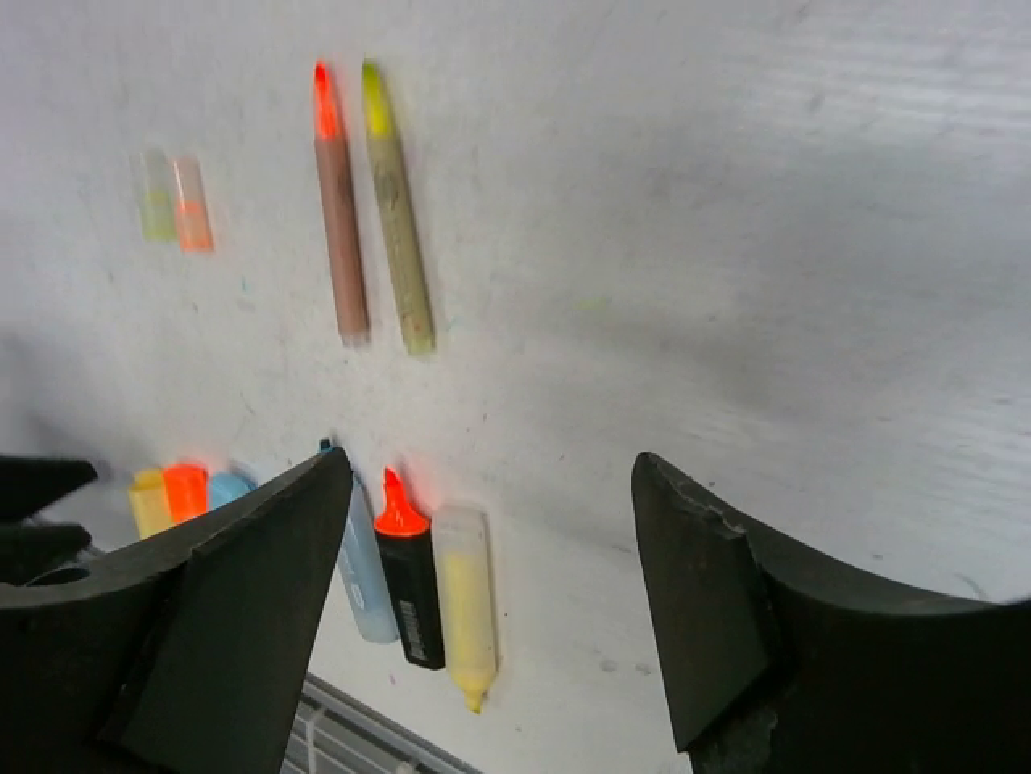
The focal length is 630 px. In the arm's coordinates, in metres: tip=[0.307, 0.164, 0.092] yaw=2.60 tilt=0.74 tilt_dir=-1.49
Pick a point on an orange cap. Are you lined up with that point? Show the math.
Orange cap: pixel (398, 520)
Going straight down, the gripper lands at: (611, 380)
Gap right in the image ≈ -0.088 m
Gap up in the image ≈ -0.071 m
Image right, in the arm's axes = (cos(yaw), sin(yaw)) = (cos(2.60), sin(2.60)) = (-0.857, 0.516)
Image up, in the arm's axes = (-sin(yaw), cos(yaw)) = (-0.516, -0.857)
Move = gap right × image right + gap up × image up = -0.088 × (-0.857, 0.516) + (-0.071) × (-0.516, -0.857) = (0.112, 0.015) m
New position = tip + move = (0.307, 0.164) + (0.112, 0.015) = (0.419, 0.179) m
Length of the move = √(0.112² + 0.015²) = 0.113 m
Lined up (within 0.02 m)? 0.113 ≥ 0.02, so no
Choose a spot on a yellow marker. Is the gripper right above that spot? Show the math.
Yellow marker: pixel (384, 144)
Going straight down, the gripper lands at: (611, 380)
Gap right in the image ≈ -0.086 m
Gap up in the image ≈ 0.079 m
Image right, in the arm's axes = (cos(yaw), sin(yaw)) = (cos(2.60), sin(2.60)) = (-0.857, 0.516)
Image up, in the arm's axes = (-sin(yaw), cos(yaw)) = (-0.516, -0.857)
Move = gap right × image right + gap up × image up = -0.086 × (-0.857, 0.516) + 0.079 × (-0.516, -0.857) = (0.033, -0.112) m
New position = tip + move = (0.307, 0.164) + (0.033, -0.112) = (0.340, 0.052) m
Length of the move = √(0.033² + (-0.112)²) = 0.117 m
Lined up (within 0.02 m)? 0.117 ≥ 0.02, so no
